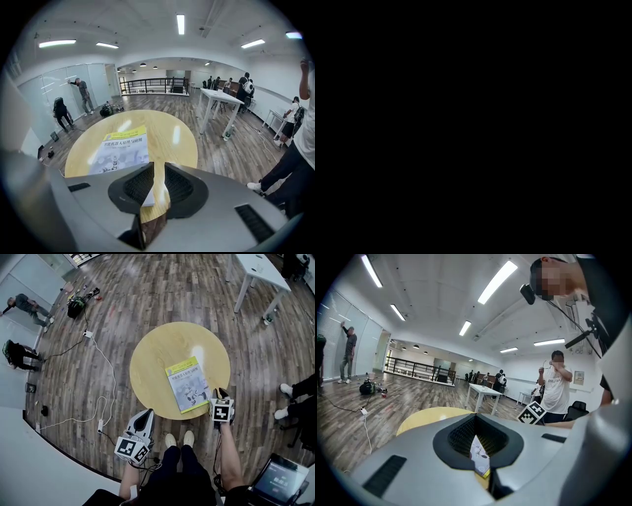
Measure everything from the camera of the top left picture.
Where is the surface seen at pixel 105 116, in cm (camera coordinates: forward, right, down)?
(219.3, -182.7, -36.0)

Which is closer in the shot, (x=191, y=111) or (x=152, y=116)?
(x=152, y=116)

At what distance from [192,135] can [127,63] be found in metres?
5.734

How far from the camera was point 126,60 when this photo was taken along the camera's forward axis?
11.701 feet

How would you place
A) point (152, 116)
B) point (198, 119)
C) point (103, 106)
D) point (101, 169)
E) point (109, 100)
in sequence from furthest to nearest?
point (109, 100), point (103, 106), point (198, 119), point (152, 116), point (101, 169)

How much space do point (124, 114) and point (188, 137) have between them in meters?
0.422

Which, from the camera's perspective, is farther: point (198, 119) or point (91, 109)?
point (91, 109)

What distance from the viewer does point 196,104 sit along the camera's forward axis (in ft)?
9.020

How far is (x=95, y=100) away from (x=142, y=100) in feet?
8.589

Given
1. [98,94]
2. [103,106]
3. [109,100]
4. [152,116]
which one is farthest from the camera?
[109,100]

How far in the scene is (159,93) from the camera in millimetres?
4405

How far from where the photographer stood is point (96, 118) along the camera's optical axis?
2.126 metres

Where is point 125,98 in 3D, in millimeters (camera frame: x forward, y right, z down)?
(4162, -2027, -1762)

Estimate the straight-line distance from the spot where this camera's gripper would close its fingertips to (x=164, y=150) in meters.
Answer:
0.139

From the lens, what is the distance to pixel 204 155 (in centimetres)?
96.9

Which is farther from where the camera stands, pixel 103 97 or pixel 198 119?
pixel 103 97

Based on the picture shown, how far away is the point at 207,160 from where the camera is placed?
2.974 feet

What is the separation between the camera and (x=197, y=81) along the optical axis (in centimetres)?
472.2

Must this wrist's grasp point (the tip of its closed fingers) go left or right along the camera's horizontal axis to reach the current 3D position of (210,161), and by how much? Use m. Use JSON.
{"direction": "right", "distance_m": 0.743}

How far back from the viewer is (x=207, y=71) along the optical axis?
4.010 metres

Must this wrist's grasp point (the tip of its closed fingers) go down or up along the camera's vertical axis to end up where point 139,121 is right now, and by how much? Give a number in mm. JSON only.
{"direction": "up", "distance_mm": 81}

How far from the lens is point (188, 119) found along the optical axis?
179.2 centimetres

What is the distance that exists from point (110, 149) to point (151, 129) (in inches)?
7.29

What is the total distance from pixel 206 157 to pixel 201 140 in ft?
1.166

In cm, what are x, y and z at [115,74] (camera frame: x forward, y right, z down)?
(402.4, -296.3, -357.6)

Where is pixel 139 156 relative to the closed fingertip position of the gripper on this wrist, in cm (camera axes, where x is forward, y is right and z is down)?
(9.9, -5.0, 3.4)

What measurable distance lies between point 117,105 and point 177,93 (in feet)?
11.023
